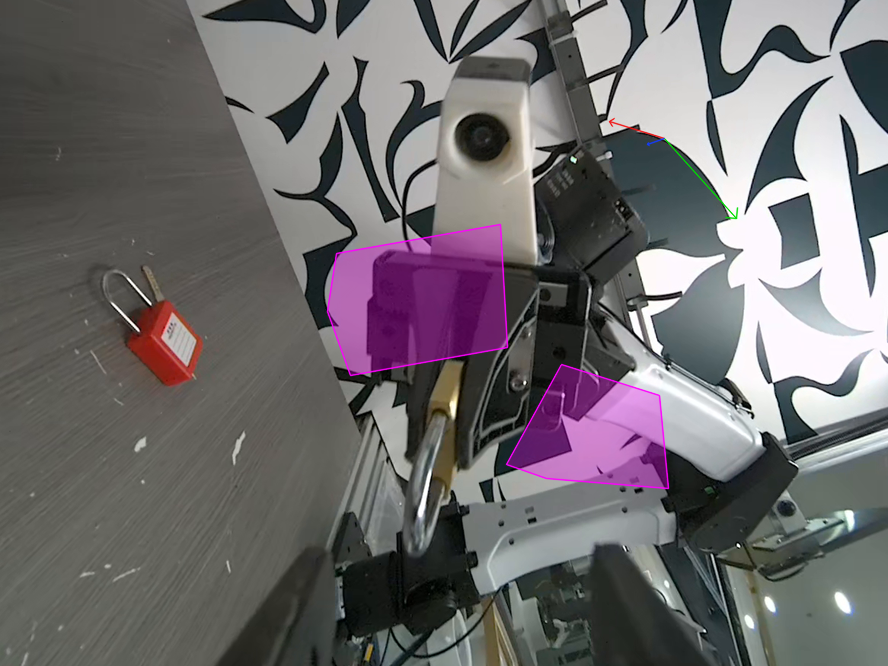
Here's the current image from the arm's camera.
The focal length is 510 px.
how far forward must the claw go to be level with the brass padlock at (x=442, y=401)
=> 2.7 inches
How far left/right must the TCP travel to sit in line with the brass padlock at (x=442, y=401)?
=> left by 0.1 inches
